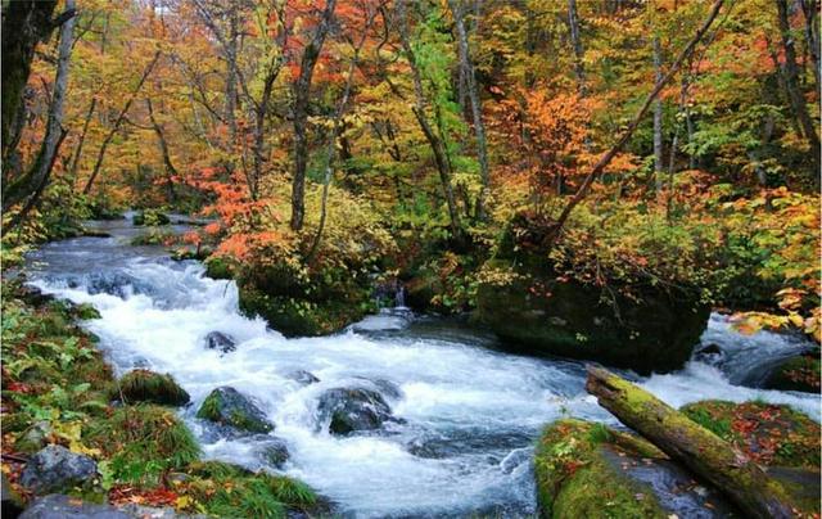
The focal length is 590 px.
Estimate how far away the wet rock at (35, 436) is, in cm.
505.1
